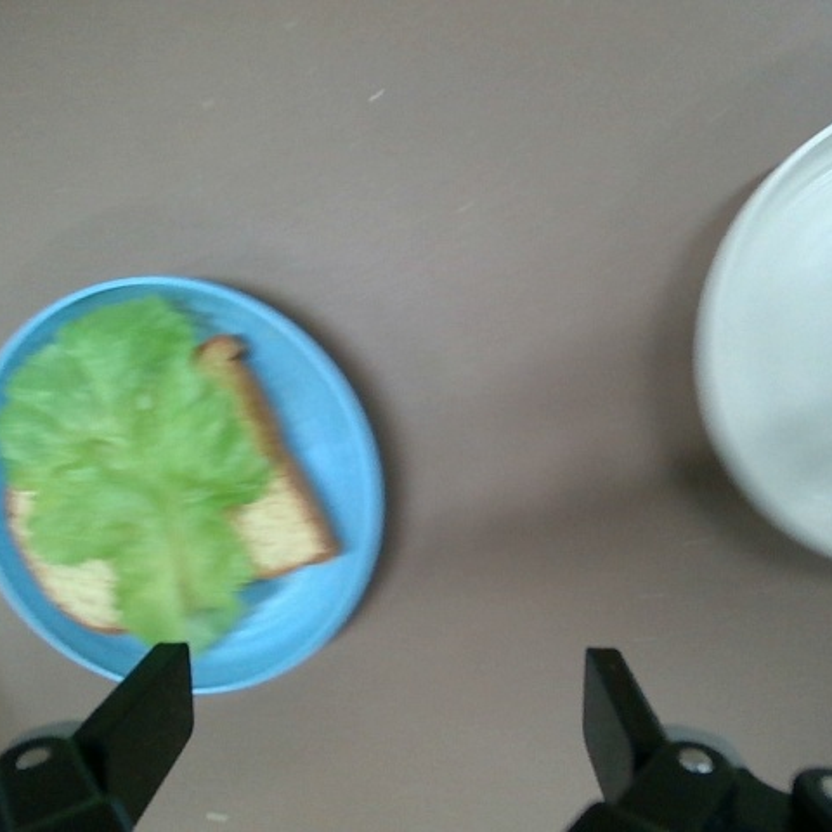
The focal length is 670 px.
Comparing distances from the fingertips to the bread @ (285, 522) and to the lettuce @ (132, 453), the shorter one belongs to the bread.
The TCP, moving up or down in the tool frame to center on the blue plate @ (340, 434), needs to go 3.6 cm up.
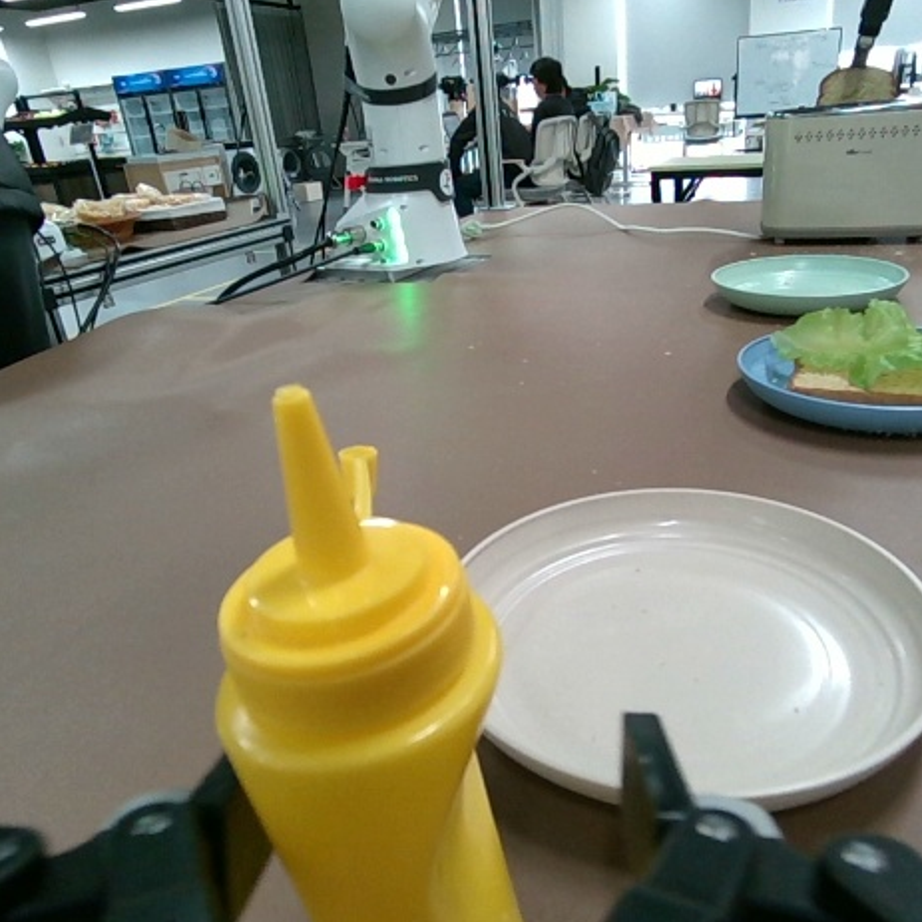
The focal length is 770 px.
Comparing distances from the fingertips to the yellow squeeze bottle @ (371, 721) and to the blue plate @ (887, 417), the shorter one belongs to the yellow squeeze bottle.
